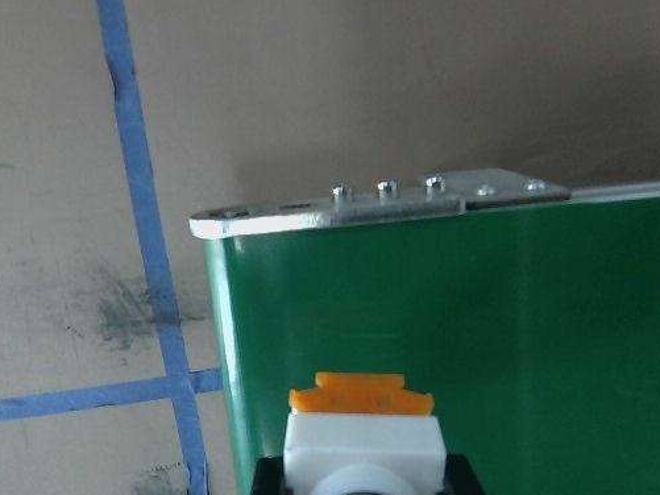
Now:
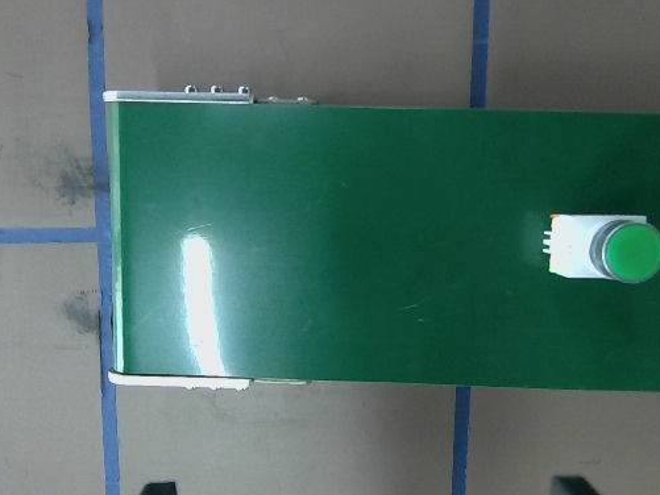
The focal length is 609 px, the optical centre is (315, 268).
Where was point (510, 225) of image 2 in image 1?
out of view
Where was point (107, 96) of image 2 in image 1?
[205, 228]
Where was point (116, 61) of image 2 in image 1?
[165, 123]
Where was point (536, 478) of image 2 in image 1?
out of view
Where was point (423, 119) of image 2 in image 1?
out of view
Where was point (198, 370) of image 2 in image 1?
out of view
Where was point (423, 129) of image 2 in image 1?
out of view
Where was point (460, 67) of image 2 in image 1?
out of view
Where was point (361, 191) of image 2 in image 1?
[648, 330]
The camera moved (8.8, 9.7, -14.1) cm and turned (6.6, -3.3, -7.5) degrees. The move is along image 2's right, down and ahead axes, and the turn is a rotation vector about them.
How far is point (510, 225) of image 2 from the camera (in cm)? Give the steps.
Same point in image 1: out of view, so can't triangulate
Estimated depth ~ 32.4 cm
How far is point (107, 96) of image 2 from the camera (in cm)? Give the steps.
Same point in image 1: (205, 228)
Lens distortion: small
Corrected for the turn = (205, 228) rotated by (-6.6, 3.3, 7.5) degrees = (243, 287)
Shift in y = 287 - 96 = 191 px
Pixels from centre = 287 - 268 = 19 px
Depth = (focal length * move down - pixels from centre * move ahead) / shift = (609 * 9.7 - 19 * (-14.1)) / 191 = (5907.3 - (-267.9)) / 191 = 6175.2 / 191 = 32.3 cm
